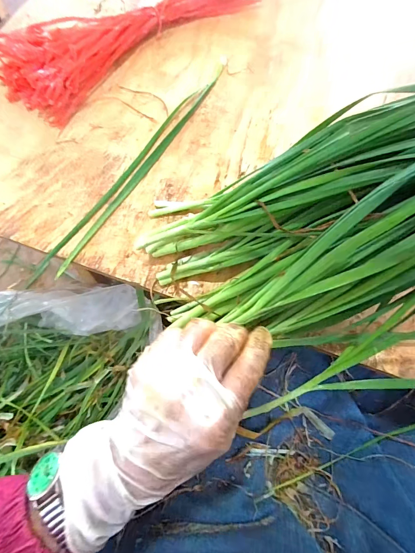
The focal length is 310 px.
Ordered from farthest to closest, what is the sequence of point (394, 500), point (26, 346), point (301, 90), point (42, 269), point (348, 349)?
point (42, 269)
point (26, 346)
point (301, 90)
point (394, 500)
point (348, 349)

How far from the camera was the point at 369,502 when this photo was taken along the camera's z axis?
1.029 ft

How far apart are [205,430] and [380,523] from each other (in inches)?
10.30

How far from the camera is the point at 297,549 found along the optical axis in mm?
279

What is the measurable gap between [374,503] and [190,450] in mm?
258

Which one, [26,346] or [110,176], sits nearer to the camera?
[110,176]

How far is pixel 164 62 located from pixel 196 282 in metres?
0.290

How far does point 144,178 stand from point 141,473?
0.878 feet

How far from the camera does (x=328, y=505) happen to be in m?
0.320

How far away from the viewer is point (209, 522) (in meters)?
0.282

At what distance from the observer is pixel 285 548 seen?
27.8 centimetres

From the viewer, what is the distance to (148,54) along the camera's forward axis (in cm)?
39.5

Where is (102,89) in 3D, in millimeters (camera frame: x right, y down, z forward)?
(-126, -225, 378)

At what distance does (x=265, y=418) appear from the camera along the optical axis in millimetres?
314

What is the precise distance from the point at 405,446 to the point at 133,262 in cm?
34.4

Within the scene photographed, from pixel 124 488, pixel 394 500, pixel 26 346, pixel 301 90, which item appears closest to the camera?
pixel 124 488

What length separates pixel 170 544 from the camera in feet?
0.895

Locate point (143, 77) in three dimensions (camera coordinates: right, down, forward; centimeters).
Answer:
(-7.7, -24.2, 38.1)

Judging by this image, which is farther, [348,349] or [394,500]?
[394,500]

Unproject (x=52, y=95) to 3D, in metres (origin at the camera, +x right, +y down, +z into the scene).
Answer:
(-0.171, -0.200, 0.347)

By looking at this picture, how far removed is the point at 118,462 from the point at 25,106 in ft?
1.284

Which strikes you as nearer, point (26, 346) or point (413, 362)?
point (413, 362)

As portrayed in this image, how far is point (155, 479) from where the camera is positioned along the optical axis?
188 millimetres
